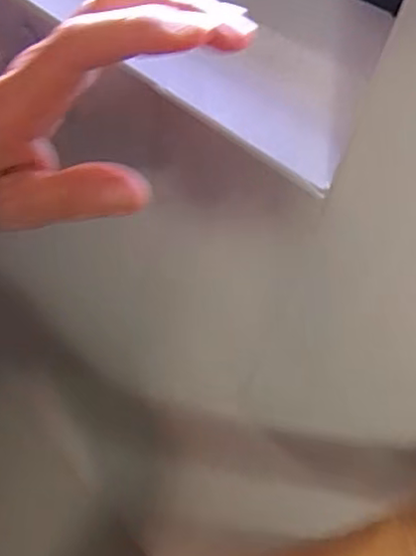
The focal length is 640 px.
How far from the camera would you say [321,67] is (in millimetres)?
387

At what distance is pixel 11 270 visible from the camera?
25.05 inches

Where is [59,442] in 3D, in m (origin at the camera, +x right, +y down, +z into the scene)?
(-0.299, 0.314, 1.285)

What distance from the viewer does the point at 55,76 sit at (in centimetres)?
19.8

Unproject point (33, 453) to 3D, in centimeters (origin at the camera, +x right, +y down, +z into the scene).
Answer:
(-34.8, 33.5, 127.8)

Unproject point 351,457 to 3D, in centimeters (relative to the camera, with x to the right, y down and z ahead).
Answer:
(7.9, 9.8, 40.2)

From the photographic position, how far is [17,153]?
0.734 feet

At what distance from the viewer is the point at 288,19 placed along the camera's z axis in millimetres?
370

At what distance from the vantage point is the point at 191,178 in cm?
32.5

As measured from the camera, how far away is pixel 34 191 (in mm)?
225

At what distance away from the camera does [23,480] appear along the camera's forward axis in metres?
1.256

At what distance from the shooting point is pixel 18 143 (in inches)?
8.70
